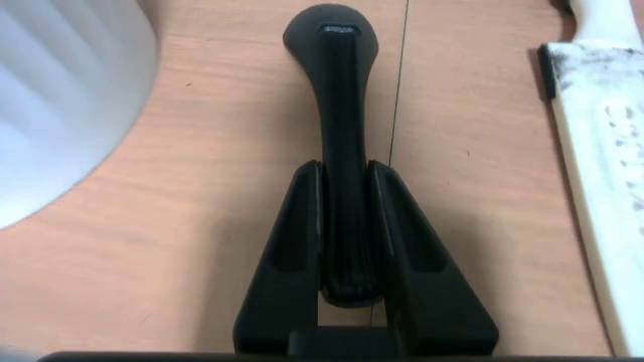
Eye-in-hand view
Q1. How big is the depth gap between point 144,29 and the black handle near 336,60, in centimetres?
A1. Approx. 2.6 centimeters

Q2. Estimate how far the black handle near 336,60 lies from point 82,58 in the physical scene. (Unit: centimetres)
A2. Approx. 10.7 centimeters

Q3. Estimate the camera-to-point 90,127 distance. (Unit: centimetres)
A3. Approx. 14.5 centimeters

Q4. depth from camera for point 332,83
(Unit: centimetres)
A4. Approx. 14.1 centimeters

